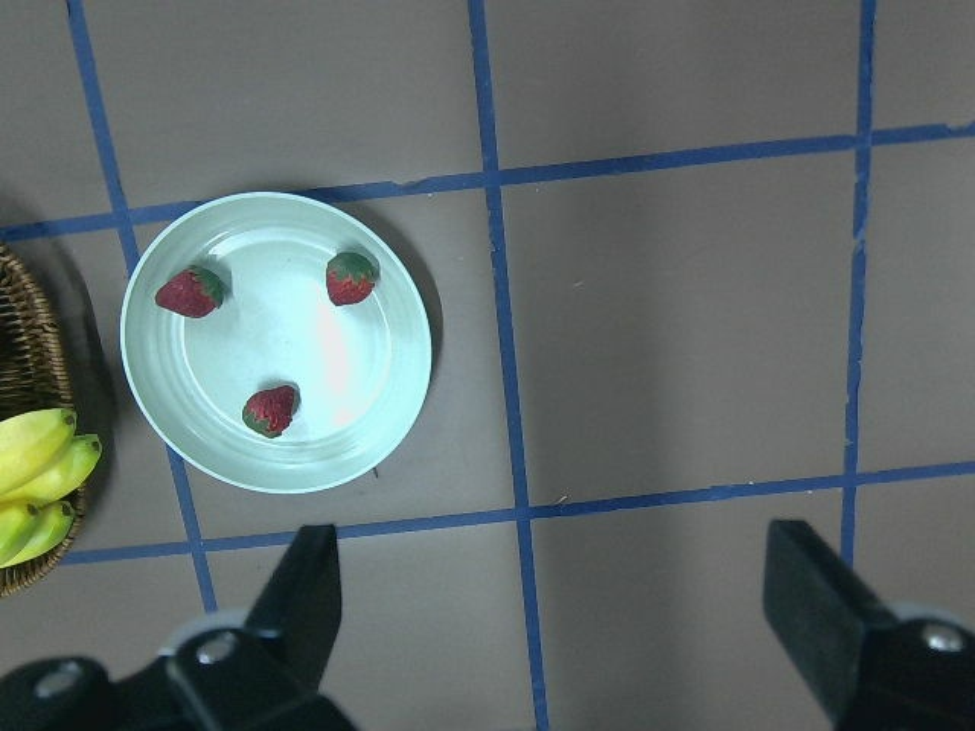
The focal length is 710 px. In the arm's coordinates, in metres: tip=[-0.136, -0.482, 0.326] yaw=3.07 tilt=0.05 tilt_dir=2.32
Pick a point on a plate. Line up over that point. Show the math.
Plate: pixel (357, 358)
Where the gripper would land: (508, 303)
Offset right in the image ≈ -0.102 m
Offset up in the image ≈ -0.034 m
Image right, in the arm's axes = (cos(yaw), sin(yaw)) = (cos(3.07), sin(3.07)) = (-0.997, 0.072)
Image up, in the arm's axes = (-sin(yaw), cos(yaw)) = (-0.072, -0.997)
Move = offset right · image right + offset up · image up = -0.102 · (-0.997, 0.072) + (-0.034) · (-0.072, -0.997) = (0.104, 0.027) m
Target = tip + move = (-0.136, -0.482) + (0.104, 0.027) = (-0.032, -0.455) m
Length of the move = √(0.104² + 0.027²) = 0.107 m
Already lined up (within 0.02 m)? 0.107 ≥ 0.02, so no
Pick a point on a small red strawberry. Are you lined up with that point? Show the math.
Small red strawberry: pixel (351, 273)
Where the gripper would land: (508, 303)
Offset right in the image ≈ -0.097 m
Offset up in the image ≈ 0.025 m
Image right, in the arm's axes = (cos(yaw), sin(yaw)) = (cos(3.07), sin(3.07)) = (-0.997, 0.072)
Image up, in the arm's axes = (-sin(yaw), cos(yaw)) = (-0.072, -0.997)
Move = offset right · image right + offset up · image up = -0.097 · (-0.997, 0.072) + 0.025 · (-0.072, -0.997) = (0.095, -0.032) m
Target = tip + move = (-0.136, -0.482) + (0.095, -0.032) = (-0.041, -0.514) m
Length of the move = √(0.095² + (-0.032)²) = 0.100 m
Lined up (within 0.02 m)? 0.100 ≥ 0.02, so no
